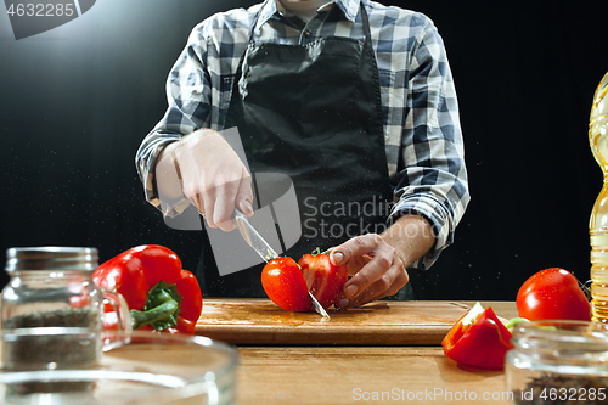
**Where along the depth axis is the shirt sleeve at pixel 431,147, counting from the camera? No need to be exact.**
115 cm

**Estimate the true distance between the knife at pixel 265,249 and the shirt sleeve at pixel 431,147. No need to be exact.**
39 cm

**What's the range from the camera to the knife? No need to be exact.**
94 cm

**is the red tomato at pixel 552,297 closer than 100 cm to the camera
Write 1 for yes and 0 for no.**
1

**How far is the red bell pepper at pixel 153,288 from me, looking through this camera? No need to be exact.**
66 cm

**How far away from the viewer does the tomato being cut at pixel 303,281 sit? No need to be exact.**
80 cm

